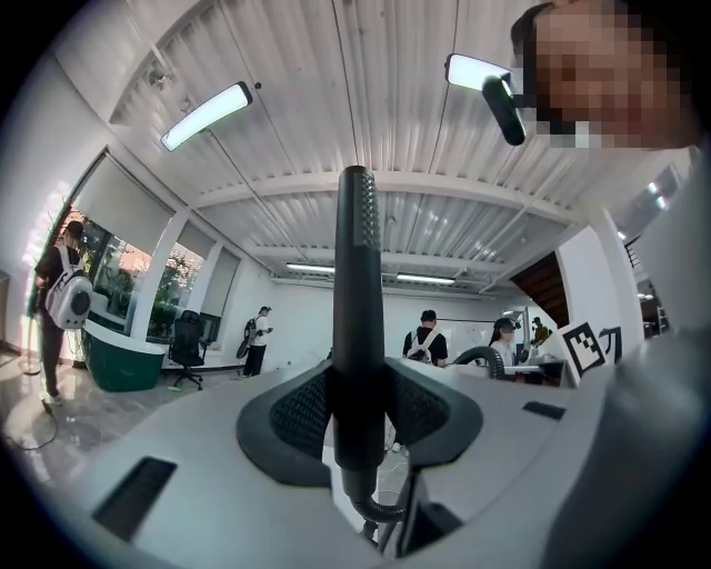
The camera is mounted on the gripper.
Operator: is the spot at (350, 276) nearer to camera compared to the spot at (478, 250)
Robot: yes
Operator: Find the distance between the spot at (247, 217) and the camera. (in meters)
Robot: 2.53 metres
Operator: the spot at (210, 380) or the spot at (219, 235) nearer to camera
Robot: the spot at (210, 380)
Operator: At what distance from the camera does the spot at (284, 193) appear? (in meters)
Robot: 2.00 metres
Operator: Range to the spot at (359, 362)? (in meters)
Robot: 0.09 metres
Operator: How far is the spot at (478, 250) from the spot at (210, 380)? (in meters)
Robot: 5.28 metres
